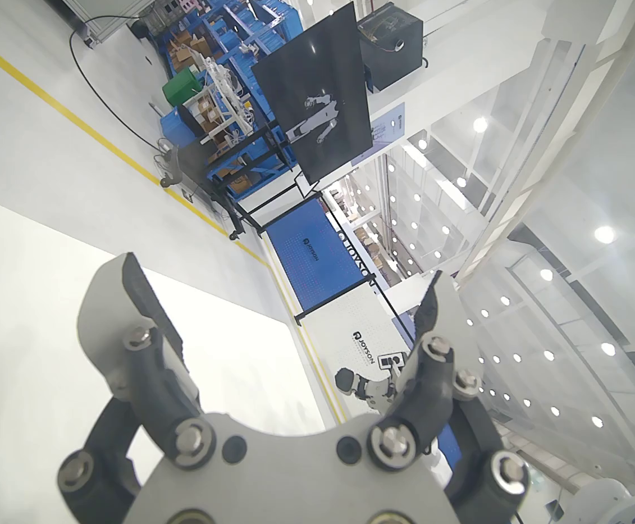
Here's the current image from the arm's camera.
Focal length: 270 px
Question: Quick one: the point at [452, 132] nearer the lens than the point at [584, 153]? (Y/N)
Answer: N

Question: What distance separates the point at [183, 114] from the camera? Round it.
Answer: Somewhere near 2.7 m.

Question: Which is farther out, the point at [132, 31] or the point at [56, 127]?
Answer: Looks like the point at [132, 31].

Question: closest to cam between the point at [556, 255] and the point at [516, 21]?
Answer: Looks like the point at [516, 21].

Question: Between the point at [56, 127] and the point at [556, 255], how far is it? Round it.
Answer: The distance is about 6.2 m.

